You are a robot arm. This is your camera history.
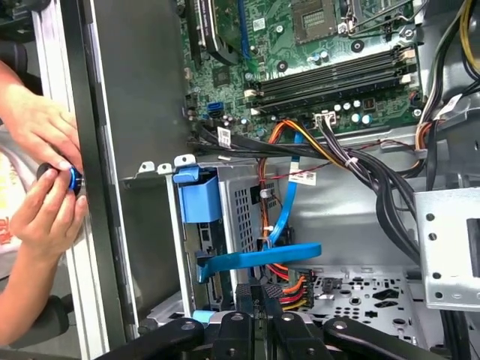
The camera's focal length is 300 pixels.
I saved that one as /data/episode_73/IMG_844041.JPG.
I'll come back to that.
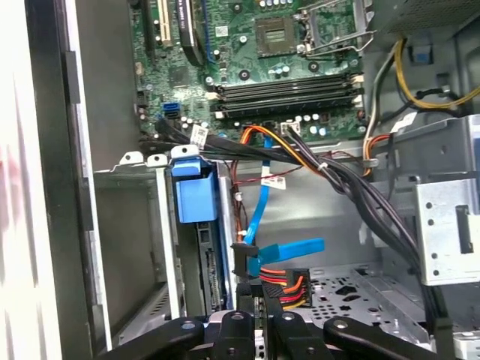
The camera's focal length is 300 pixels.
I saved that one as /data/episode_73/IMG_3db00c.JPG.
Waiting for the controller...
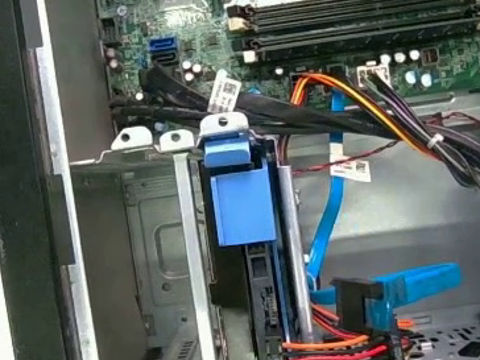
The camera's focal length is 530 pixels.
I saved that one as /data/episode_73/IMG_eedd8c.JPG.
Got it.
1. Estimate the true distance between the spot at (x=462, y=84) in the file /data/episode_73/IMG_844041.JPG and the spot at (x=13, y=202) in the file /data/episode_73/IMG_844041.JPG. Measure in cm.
83.3 cm
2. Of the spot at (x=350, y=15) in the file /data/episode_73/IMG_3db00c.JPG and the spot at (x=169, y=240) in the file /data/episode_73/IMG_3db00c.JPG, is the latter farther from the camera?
no
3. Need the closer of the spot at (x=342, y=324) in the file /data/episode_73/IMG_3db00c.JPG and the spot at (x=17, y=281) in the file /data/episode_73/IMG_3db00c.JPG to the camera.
the spot at (x=342, y=324) in the file /data/episode_73/IMG_3db00c.JPG
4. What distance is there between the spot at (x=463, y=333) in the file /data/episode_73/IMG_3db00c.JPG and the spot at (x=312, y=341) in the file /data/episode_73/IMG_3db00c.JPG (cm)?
14.2 cm
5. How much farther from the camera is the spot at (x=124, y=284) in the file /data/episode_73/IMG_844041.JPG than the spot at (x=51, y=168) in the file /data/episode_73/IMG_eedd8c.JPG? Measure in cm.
4.2 cm
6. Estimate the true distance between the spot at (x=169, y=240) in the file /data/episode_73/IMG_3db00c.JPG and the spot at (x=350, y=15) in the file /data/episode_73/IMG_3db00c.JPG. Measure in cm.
29.8 cm
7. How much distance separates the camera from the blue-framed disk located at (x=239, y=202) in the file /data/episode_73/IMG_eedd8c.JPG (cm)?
19.1 cm
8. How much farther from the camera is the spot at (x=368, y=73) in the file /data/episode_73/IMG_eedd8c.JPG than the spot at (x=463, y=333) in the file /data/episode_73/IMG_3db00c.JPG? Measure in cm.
12.9 cm
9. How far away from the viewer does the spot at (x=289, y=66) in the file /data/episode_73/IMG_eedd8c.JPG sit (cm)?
32.4 cm
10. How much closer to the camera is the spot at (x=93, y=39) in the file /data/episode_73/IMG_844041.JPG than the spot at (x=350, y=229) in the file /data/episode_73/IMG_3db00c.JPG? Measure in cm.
11.4 cm
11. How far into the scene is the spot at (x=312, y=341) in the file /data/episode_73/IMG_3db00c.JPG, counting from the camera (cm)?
9.4 cm
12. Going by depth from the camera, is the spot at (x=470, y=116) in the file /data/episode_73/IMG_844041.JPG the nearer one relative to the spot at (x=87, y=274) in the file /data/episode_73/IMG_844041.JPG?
yes
